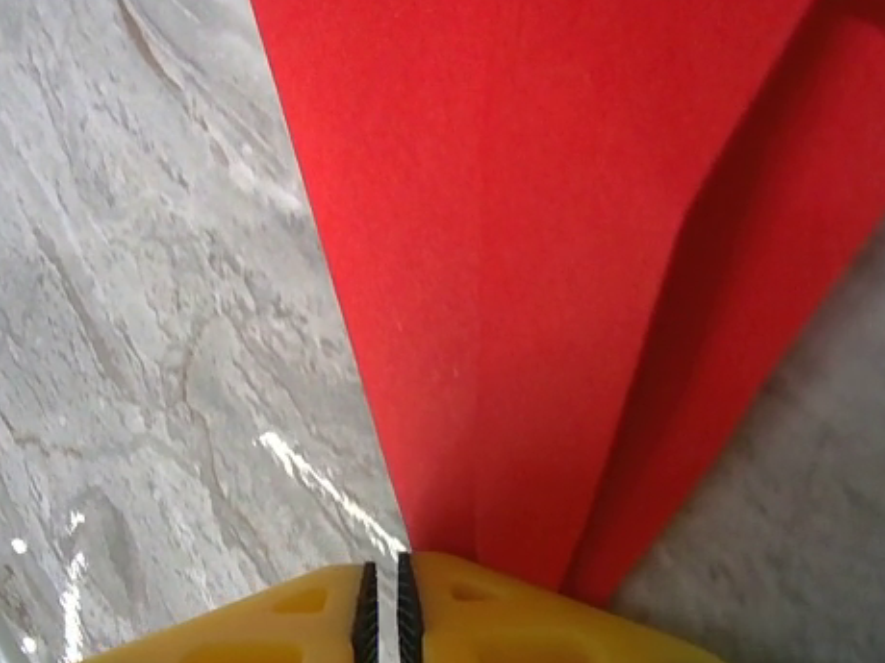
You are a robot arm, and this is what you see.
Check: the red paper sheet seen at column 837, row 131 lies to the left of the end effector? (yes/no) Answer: no
